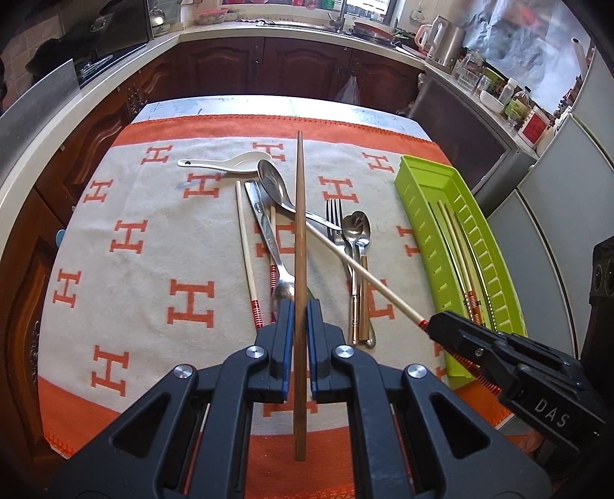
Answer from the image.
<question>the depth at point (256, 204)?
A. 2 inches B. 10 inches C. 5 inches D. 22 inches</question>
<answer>B. 10 inches</answer>
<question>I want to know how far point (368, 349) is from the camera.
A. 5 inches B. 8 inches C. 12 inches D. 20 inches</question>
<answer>B. 8 inches</answer>
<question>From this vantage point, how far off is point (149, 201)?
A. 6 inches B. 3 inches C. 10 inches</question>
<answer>C. 10 inches</answer>
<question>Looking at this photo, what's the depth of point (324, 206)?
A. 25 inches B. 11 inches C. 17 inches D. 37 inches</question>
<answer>B. 11 inches</answer>
